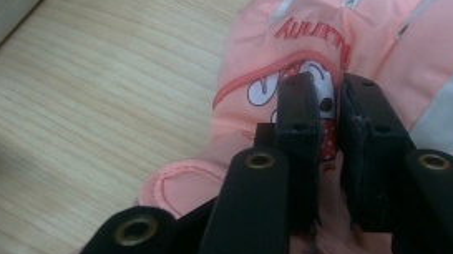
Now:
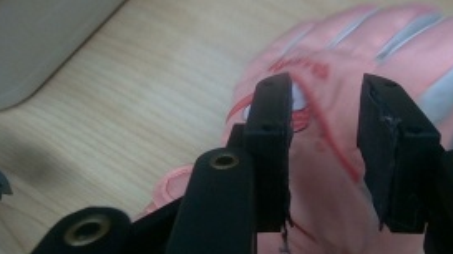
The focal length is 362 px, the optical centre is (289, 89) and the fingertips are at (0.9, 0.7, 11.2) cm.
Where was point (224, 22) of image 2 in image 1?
out of view
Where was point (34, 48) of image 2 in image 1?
out of view
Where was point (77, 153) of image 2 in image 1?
[30, 139]
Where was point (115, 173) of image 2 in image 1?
[77, 160]
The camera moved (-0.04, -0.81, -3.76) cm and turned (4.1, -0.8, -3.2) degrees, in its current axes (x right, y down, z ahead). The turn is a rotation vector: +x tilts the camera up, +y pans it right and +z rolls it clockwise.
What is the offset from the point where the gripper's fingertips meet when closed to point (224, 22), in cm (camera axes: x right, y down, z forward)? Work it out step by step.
In image 1: out of view, so can't triangulate
Depth by eye ≈ 26.5 cm
Right of the camera = (x - centre x) × depth / focal length = (224 - 289) × 26.5 / 362 = -4.8 cm
Down from the camera = (y - centre y) × depth / focal length = (22 - 89) × 26.5 / 362 = -4.9 cm
Offset = (right, down, depth) - fingertips = (-4.8, -4.9, 26.5) - (0.9, 0.7, 11.2) = (-5.7, -5.6, 15.3) cm
Between the fingers? no
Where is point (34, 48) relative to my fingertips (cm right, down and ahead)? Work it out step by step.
In image 1: out of view, so can't triangulate
Depth by eye ≈ 22.3 cm
Right of the camera ≈ -15.9 cm
Down from the camera ≈ -2.5 cm
Offset = (right, down, depth) - fingertips = (-15.9, -2.5, 22.3) - (0.9, 0.7, 11.2) = (-16.8, -3.2, 11.1) cm
Between the fingers? no
